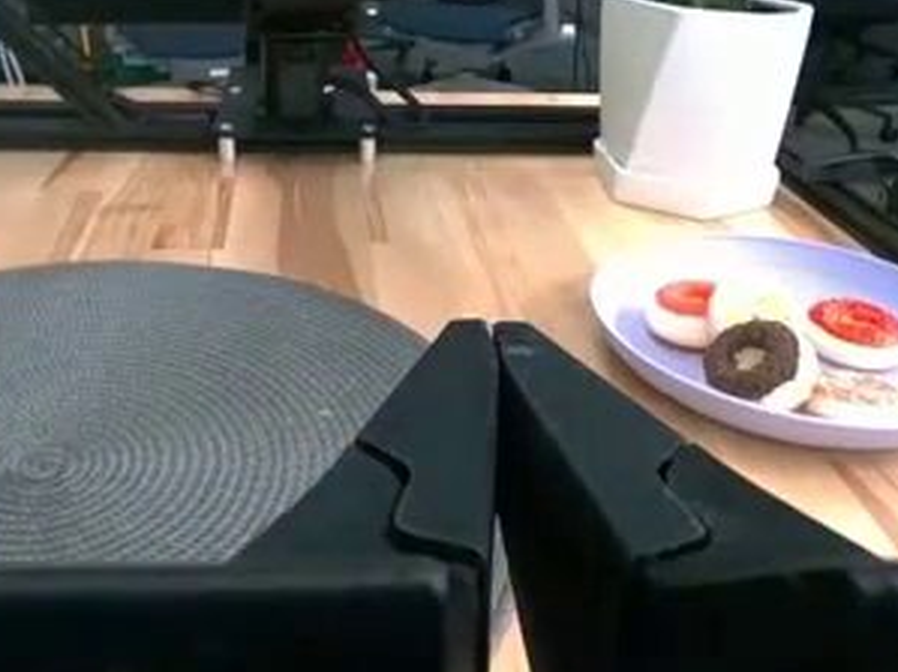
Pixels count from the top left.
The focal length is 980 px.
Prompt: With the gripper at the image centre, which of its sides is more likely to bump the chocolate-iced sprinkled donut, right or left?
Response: right

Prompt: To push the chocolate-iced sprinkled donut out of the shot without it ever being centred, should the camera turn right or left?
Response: left

